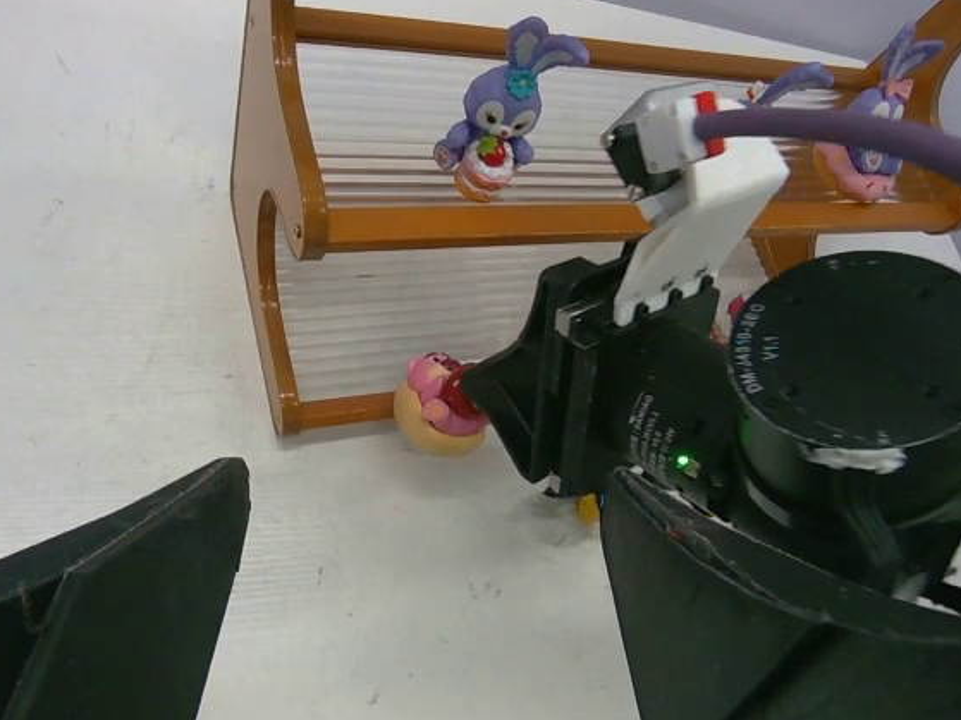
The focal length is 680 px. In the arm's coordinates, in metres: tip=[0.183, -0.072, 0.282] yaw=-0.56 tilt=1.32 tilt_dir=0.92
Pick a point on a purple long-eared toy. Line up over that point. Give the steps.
Purple long-eared toy: pixel (504, 97)
Spot straight below the gripper: (277, 612)
Error right in the image ~ 0.052 m
Error up in the image ~ 0.201 m
Image right, in the arm's axes = (cos(yaw), sin(yaw)) = (cos(-0.56), sin(-0.56)) = (0.847, -0.531)
Image up, in the arm's axes = (-sin(yaw), cos(yaw)) = (0.531, 0.847)
Move = error right * image right + error up * image up = 0.052 * (0.847, -0.531) + 0.201 * (0.531, 0.847) = (0.151, 0.143) m
New position = tip + move = (0.183, -0.072) + (0.151, 0.143) = (0.334, 0.071) m
Length of the move = sqrt(0.151**2 + 0.143**2) = 0.208 m
Lined up already (within 0.02 m)? 0.208 >= 0.02, so no
